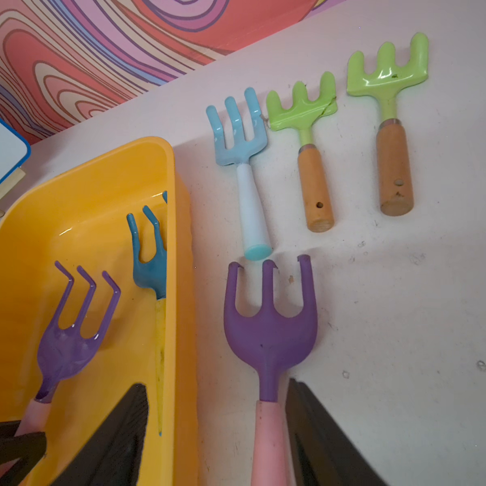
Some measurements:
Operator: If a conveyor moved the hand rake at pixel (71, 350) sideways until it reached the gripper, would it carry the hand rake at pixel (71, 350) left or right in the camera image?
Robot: right
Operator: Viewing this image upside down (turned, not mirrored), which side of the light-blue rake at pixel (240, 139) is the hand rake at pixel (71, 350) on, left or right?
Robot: right
